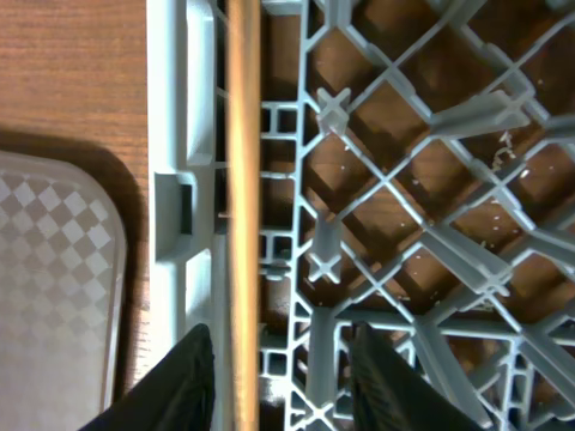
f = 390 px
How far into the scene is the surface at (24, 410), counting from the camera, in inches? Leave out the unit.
10.3
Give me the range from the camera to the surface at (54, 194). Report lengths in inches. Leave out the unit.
9.3
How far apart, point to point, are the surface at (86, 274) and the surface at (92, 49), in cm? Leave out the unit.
13.8
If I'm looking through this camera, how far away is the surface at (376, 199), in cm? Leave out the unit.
21.5
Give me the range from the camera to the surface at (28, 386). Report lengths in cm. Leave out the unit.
25.9
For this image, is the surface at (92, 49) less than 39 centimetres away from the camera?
Yes.
